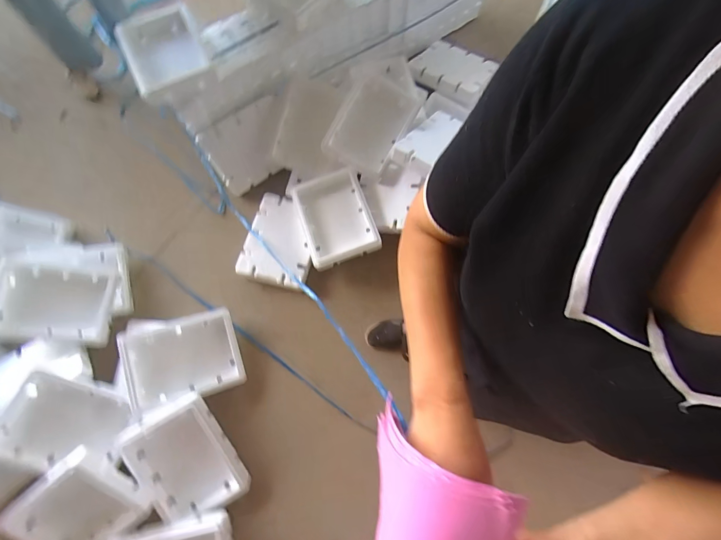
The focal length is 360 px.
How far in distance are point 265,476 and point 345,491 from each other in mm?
277

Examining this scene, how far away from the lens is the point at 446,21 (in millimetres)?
1648

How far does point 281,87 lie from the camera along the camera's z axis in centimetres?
141.0

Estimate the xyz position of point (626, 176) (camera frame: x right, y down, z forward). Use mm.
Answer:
(148, -52, 199)

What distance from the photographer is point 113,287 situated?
4.277 feet

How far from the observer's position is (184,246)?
4.397 ft

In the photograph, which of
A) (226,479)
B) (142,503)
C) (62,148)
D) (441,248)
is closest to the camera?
(441,248)

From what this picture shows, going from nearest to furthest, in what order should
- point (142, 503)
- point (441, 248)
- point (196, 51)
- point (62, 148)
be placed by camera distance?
point (441, 248) < point (142, 503) < point (196, 51) < point (62, 148)

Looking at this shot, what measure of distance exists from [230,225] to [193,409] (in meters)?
0.701

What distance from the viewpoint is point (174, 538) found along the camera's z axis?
1.031 metres

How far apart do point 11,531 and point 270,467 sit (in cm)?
73.3

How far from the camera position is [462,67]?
1.579 meters

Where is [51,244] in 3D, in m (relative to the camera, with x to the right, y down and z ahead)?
(-1.110, -0.092, 1.279)

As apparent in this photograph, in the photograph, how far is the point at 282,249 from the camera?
1.374 m

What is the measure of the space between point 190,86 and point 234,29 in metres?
0.296

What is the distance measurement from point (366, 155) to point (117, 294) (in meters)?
1.065

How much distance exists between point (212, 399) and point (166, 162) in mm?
925

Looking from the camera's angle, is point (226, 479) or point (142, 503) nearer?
point (142, 503)

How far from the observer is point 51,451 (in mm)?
1059

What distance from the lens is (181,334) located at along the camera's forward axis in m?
1.233

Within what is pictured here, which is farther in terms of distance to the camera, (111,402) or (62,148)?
(62,148)

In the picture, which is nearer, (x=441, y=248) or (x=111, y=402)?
(x=441, y=248)

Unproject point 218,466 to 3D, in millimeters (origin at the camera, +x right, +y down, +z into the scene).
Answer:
(-466, 645, 1169)
